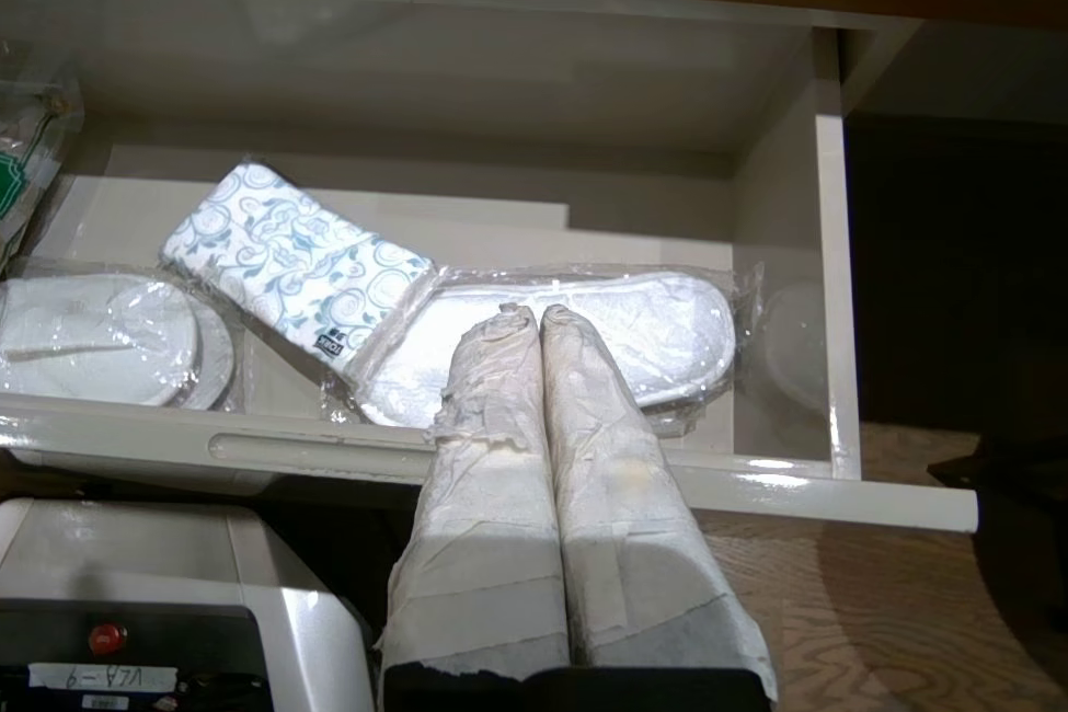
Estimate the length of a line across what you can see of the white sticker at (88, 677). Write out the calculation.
Real size ≈ 12.7 cm
Edge pixels: (29, 675), (175, 680)
Size in pixels = √((175 - 29)² + (680 - 675)²) = 146 px
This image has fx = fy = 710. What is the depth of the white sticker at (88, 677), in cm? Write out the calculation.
Distance = focal length · real size / size in pixels = 710 · 12.7 / 146 = 61.8 cm
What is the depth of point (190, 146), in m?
0.57
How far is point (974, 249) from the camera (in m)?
0.98
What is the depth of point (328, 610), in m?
0.62
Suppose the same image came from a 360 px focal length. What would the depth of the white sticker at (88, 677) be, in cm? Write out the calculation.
Distance = focal length · real size / size in pixels = 360 · 12.7 / 146 = 31.3 cm
